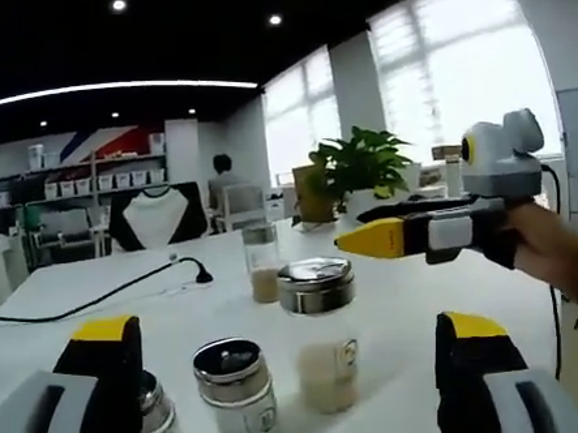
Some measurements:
**Question:** Distance between the spot at pixel (x=86, y=249) and the spot at pixel (x=88, y=294) please
[A] 380.2 cm
[B] 701.6 cm
[C] 1294.7 cm
**Answer:** A

**Question:** Distance between the spot at pixel (x=192, y=115) and the spot at pixel (x=282, y=222) please
[A] 292.8 cm
[B] 463.9 cm
**Answer:** B

**Question:** Distance between the spot at pixel (x=510, y=312) and the spot at pixel (x=452, y=308) please
[A] 4.4 cm
[B] 8.3 cm
**Answer:** B

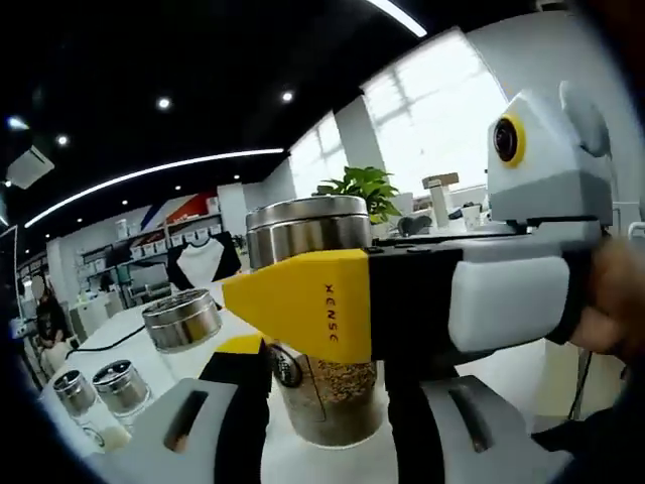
**Question:** Distance between the spot at pixel (x=407, y=197) and the spot at pixel (x=332, y=225) please
[A] 138.8 cm
[B] 74.4 cm
**Answer:** A

**Question:** Distance between the spot at pixel (x=207, y=375) and the spot at pixel (x=219, y=389) please
[A] 1.2 cm
[B] 5.4 cm
[C] 2.6 cm
[D] 11.4 cm
**Answer:** A

**Question:** Distance between the spot at pixel (x=432, y=125) and the spot at pixel (x=345, y=152) please
[A] 67.2 cm
[B] 144.2 cm
[C] 664.2 cm
[D] 309.5 cm
**Answer:** B

